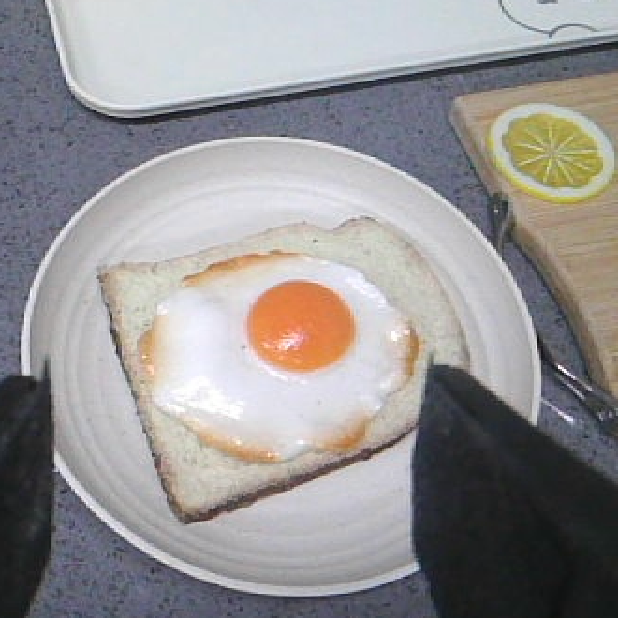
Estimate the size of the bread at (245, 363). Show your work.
Real span ≈ 13.2 cm
Edge pixels: (135, 399), (447, 298)
Apparent span = √((447 − 135)² + (399 − 298)²) = 328 px
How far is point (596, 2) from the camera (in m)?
0.523
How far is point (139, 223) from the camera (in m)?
0.401
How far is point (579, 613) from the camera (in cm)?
7.6
